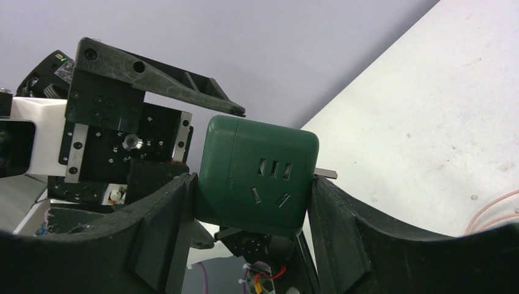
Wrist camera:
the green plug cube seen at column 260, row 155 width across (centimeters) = 5.5
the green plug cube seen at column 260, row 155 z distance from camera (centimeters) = 12.8
